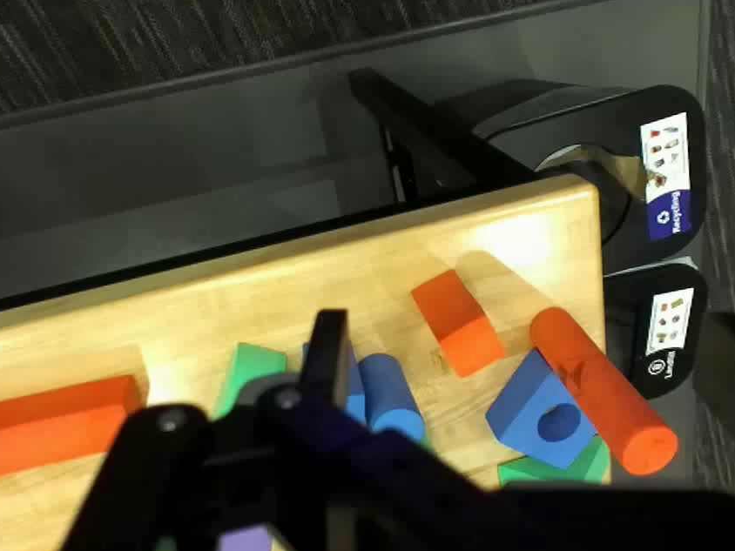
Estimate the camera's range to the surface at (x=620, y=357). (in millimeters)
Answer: 1150 mm
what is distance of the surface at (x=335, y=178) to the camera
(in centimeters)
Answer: 142 cm
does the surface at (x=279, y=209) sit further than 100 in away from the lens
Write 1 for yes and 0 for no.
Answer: 0
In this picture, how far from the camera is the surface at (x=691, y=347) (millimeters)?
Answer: 1149 mm
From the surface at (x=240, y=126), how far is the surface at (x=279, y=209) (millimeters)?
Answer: 196 mm
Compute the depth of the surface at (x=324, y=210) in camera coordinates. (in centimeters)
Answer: 144 cm
